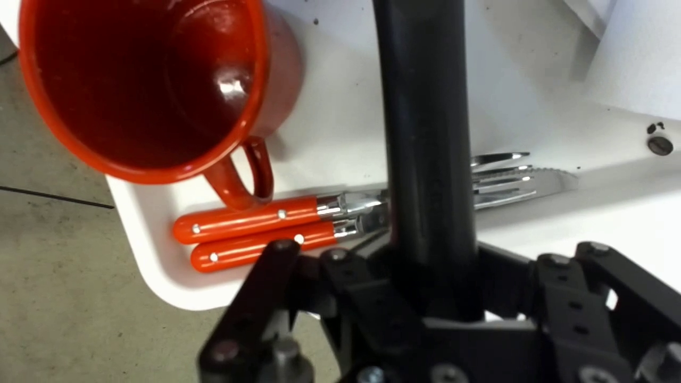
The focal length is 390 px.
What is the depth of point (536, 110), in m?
0.200
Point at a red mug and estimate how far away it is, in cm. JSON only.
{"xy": [164, 77], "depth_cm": 21.3}
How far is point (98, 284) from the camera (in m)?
1.138
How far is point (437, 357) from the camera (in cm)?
7.6
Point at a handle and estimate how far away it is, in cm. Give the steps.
Position in the image: (223, 224)
Edge pixels: (173, 231), (316, 209)
Size in pixels = √((316 − 173)² + (231 − 209)²) = 145 px
Actual size ≈ 8.4 cm
Distance from the camera = focal length × actual size / size in pixels = 390 × 8.4 / 145 = 22.6 cm
